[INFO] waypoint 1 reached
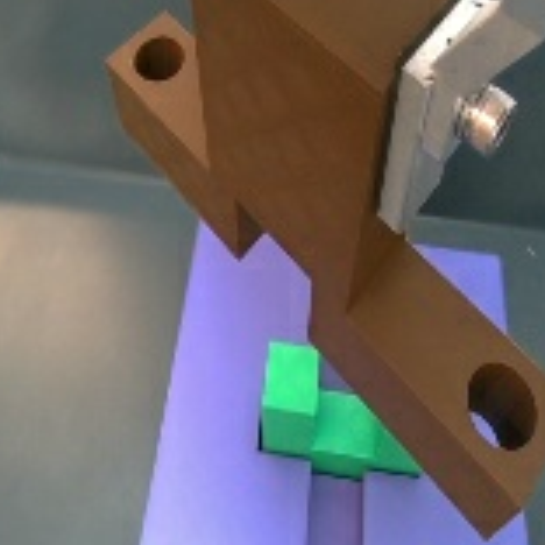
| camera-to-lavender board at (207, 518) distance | 0.340m |
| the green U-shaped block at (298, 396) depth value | 0.311m |
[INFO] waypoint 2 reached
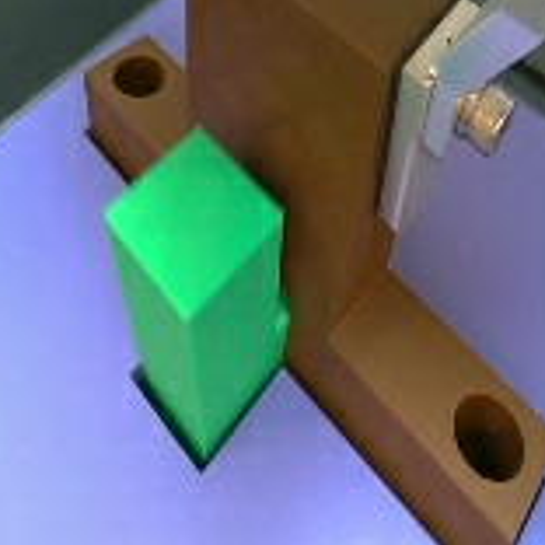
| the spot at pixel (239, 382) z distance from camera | 0.157m |
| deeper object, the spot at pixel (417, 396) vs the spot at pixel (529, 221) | the spot at pixel (529, 221) |
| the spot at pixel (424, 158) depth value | 0.118m |
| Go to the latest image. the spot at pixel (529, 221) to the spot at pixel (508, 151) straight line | 0.025m |
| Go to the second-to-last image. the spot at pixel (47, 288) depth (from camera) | 0.462m |
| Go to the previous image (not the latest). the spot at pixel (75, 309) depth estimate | 0.454m |
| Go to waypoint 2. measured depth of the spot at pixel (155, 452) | 0.165m |
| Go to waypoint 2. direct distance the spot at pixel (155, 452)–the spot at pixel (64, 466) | 0.026m |
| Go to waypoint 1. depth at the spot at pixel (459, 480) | 0.158m |
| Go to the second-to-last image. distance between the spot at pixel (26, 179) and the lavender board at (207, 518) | 0.308m |
